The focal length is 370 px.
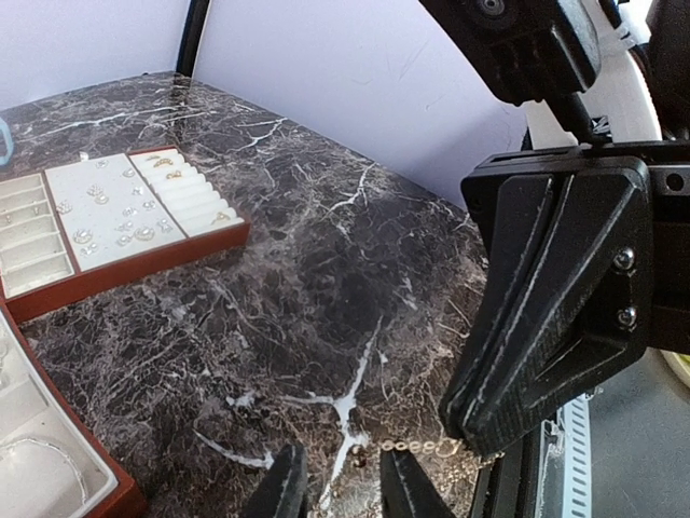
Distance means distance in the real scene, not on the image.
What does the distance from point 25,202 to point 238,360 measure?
229 mm

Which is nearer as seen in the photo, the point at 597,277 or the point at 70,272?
the point at 597,277

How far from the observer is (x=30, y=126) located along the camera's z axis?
34.7 cm

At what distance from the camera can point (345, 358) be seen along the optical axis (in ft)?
0.88

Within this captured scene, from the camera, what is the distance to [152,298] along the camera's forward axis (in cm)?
24.6

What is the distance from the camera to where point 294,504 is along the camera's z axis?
0.08m

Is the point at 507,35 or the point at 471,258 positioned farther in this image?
the point at 471,258

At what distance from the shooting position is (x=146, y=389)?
0.642ft

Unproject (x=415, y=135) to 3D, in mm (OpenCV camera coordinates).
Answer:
(137, -215, 603)

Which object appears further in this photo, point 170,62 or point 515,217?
point 170,62

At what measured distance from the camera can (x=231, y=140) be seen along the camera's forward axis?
47.2cm

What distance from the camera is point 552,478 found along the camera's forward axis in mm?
228

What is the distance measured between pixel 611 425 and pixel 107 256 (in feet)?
1.63

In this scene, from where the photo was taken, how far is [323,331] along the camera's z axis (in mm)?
282

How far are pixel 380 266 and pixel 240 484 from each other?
0.25 metres

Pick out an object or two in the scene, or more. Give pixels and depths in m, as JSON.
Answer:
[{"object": "tray", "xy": [141, 264], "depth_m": 0.250}]

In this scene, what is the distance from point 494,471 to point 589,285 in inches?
8.67

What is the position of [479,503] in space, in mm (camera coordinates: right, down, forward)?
(99, 167, 203)
